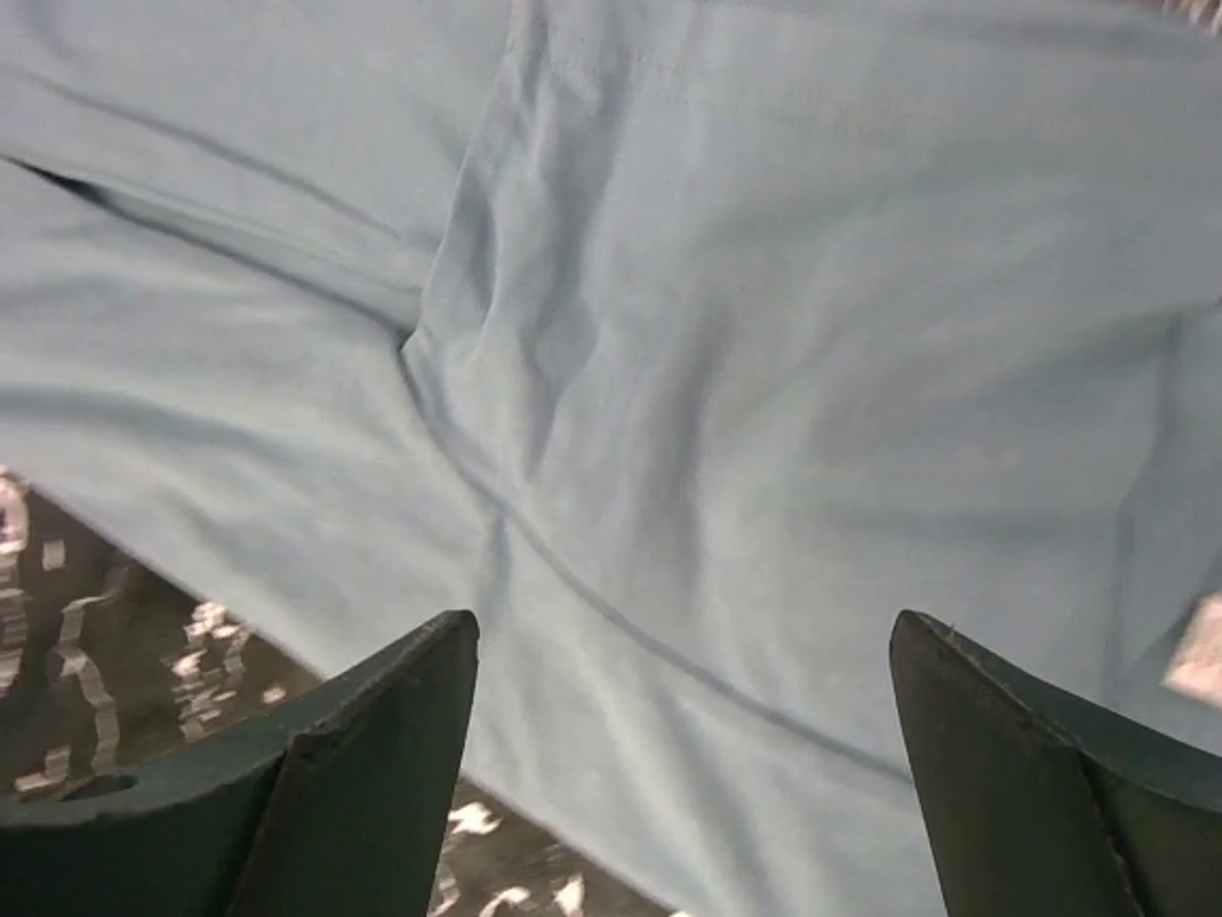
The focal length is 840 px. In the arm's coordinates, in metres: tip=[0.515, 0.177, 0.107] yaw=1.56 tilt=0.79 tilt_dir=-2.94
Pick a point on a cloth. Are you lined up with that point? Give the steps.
Cloth: at (817, 318)
Spot straight below the gripper: (753, 557)
Offset right in the picture ≈ 0.018 m
Offset up in the picture ≈ 0.065 m
Picture right, in the arm's axes = (cos(yaw), sin(yaw)) = (cos(1.56), sin(1.56)) = (0.011, 1.000)
Picture up, in the arm's axes = (-sin(yaw), cos(yaw)) = (-1.000, 0.011)
Move = offset right * picture right + offset up * picture up = 0.018 * (0.011, 1.000) + 0.065 * (-1.000, 0.011) = (-0.065, 0.019) m
Goal = tip + move = (0.515, 0.177) + (-0.065, 0.019) = (0.450, 0.196) m
Length of the move = sqrt((-0.065)^2 + 0.019^2) = 0.068 m
Lined up (within 0.02 m)? 0.068 >= 0.02, so no
